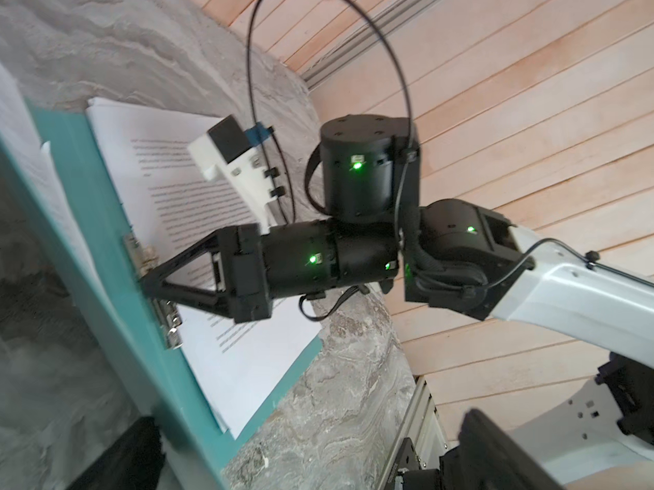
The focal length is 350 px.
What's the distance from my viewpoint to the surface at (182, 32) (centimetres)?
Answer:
Roughly 45.4 centimetres
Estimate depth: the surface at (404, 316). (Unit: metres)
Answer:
Roughly 0.842 metres
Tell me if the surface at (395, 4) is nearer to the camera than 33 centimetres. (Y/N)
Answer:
N
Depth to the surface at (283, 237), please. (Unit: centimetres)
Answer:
Roughly 27.1 centimetres
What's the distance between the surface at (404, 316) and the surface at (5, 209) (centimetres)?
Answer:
Roughly 76.0 centimetres
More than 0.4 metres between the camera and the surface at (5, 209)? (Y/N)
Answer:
N
